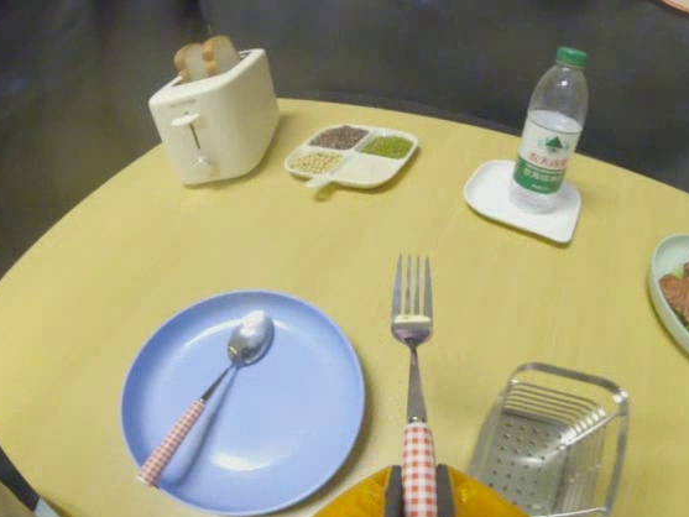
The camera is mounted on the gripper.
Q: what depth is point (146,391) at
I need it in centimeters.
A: I'd say 31.2 centimeters.
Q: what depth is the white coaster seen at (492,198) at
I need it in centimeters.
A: I'd say 46.2 centimeters.
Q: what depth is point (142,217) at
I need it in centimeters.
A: I'd say 52.5 centimeters.
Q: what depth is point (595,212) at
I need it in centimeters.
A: I'd say 43.7 centimeters.
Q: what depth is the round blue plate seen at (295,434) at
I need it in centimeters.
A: I'd say 28.1 centimeters.
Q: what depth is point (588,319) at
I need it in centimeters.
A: I'd say 32.7 centimeters.
